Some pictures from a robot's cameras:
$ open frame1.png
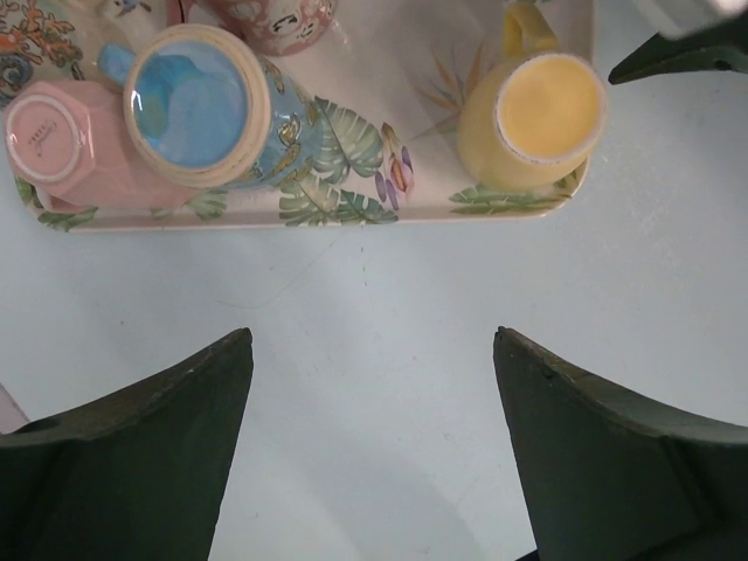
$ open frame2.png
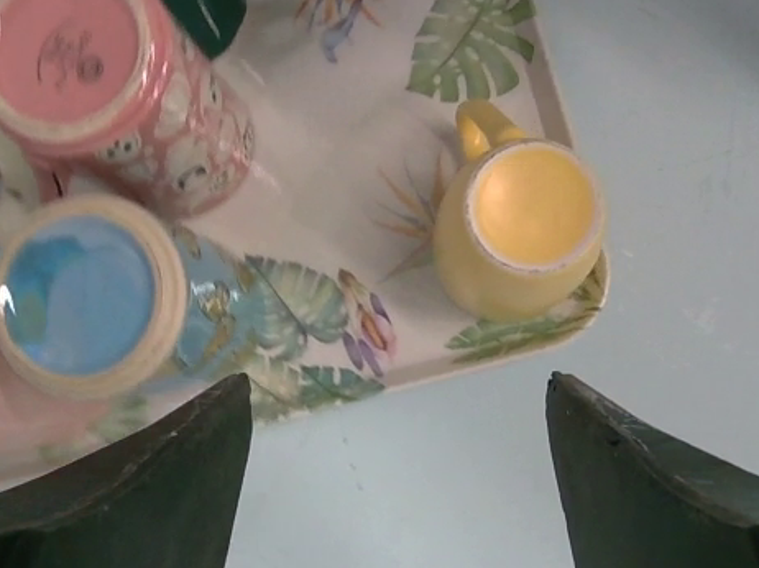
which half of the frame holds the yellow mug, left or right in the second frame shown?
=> right
